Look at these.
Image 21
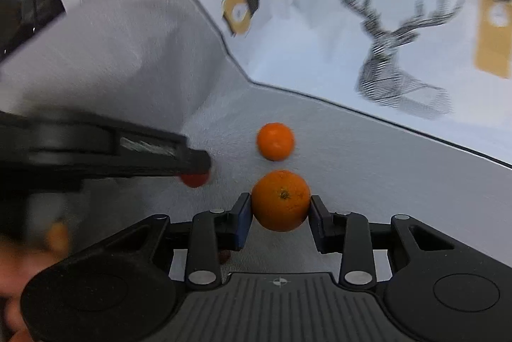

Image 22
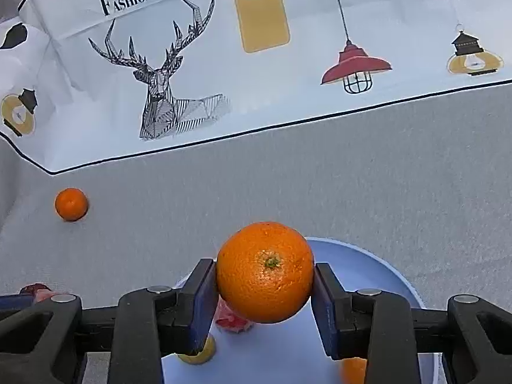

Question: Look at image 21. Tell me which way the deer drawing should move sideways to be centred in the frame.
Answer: left

